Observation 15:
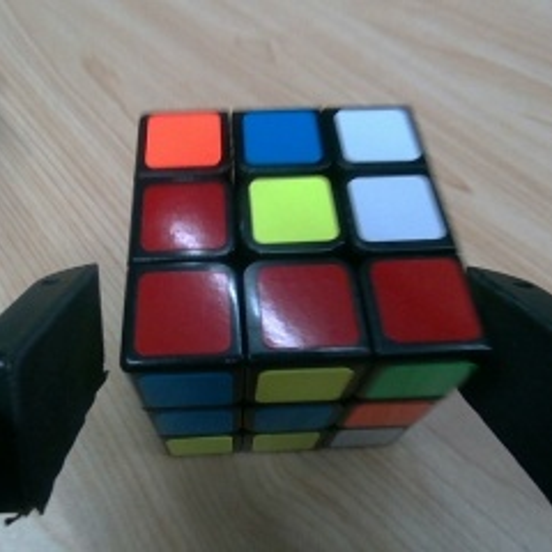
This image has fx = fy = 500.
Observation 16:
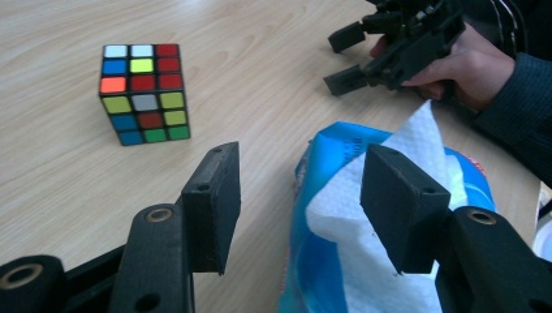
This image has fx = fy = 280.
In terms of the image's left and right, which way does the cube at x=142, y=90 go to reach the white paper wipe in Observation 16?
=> Right.
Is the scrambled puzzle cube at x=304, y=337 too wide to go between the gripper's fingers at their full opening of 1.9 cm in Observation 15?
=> Yes.
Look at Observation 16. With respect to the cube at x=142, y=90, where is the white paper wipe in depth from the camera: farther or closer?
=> Closer.
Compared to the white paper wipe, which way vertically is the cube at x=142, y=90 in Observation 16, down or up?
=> Up.
